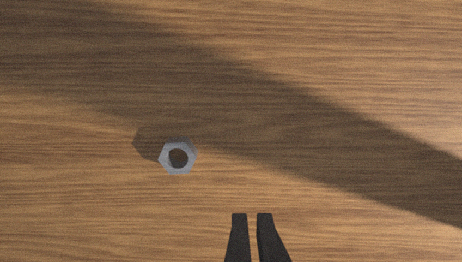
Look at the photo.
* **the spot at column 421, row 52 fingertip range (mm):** 178
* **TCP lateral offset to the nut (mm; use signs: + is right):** -52
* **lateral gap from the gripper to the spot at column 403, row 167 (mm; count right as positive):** 132
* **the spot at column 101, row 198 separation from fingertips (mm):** 163
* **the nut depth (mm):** 233
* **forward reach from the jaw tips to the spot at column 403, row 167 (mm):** 100
